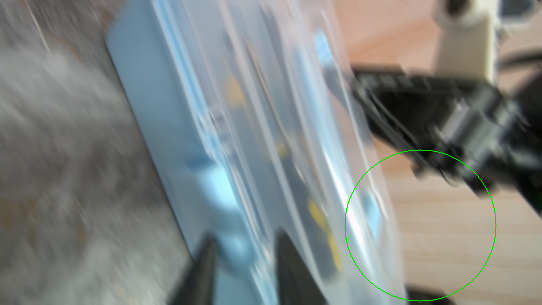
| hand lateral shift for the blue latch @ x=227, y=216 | left: 8 mm |
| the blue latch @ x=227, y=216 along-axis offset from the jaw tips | 12 mm |
